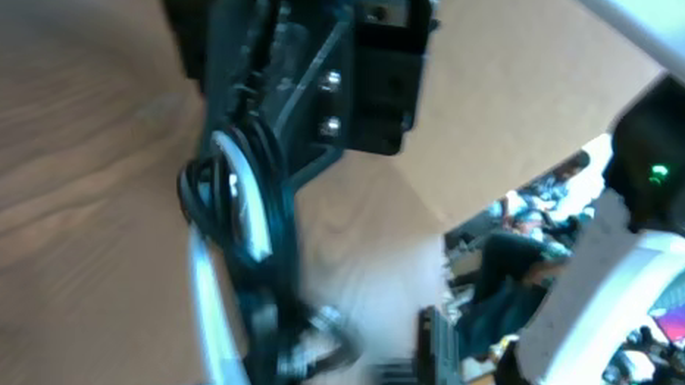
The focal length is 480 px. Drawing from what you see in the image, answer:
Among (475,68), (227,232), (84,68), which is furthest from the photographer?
(475,68)

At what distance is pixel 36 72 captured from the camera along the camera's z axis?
0.36 metres

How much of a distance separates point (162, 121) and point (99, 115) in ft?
0.23

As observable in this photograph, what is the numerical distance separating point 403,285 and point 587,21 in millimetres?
568

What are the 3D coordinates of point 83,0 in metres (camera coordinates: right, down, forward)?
(-0.254, -0.188, 0.462)

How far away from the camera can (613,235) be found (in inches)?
13.44

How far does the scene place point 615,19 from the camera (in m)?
0.26

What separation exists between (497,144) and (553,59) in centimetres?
18.0

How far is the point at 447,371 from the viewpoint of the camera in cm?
61.1

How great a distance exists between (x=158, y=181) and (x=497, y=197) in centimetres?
77.6

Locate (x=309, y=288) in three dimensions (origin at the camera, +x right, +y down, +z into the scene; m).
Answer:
(-0.036, 0.102, 0.502)

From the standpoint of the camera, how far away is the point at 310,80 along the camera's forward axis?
15.2 cm

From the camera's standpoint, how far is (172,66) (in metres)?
0.53

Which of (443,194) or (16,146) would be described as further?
(443,194)

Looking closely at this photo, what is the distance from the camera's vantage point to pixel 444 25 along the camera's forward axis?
88.1 centimetres

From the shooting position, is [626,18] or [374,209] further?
[374,209]

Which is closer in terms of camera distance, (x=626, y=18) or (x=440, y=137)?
(x=626, y=18)

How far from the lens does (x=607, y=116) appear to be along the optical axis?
92.2 cm

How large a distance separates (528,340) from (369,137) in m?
0.32

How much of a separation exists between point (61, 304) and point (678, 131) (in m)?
0.39

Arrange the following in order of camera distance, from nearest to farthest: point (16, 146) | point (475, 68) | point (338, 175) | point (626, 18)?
point (626, 18), point (16, 146), point (338, 175), point (475, 68)

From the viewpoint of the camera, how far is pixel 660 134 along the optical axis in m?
0.30

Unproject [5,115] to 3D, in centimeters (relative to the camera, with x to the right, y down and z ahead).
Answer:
(-23.3, -5.3, 32.0)
